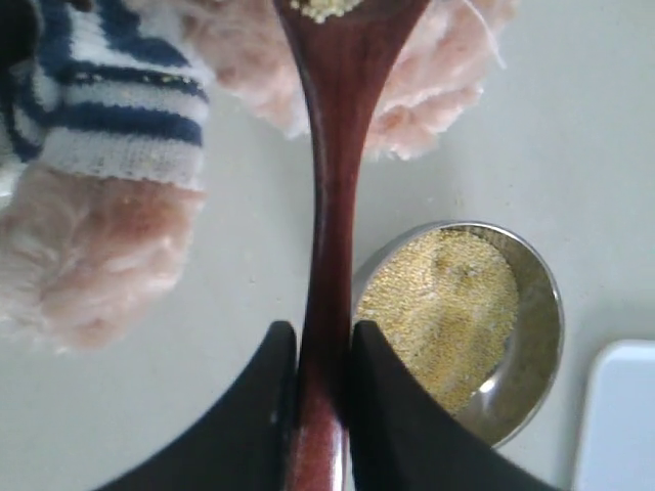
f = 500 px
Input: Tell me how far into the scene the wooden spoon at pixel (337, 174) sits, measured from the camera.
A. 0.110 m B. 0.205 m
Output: A
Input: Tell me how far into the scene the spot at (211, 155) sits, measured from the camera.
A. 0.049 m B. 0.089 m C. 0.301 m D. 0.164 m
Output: C
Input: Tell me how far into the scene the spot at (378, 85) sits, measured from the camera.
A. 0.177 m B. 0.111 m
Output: B
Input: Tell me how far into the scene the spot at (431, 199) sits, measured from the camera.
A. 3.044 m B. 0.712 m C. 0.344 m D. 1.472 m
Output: C
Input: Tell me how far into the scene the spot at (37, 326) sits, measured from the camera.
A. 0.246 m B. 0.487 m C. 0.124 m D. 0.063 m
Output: C
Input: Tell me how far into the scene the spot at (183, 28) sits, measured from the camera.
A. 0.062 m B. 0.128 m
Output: B
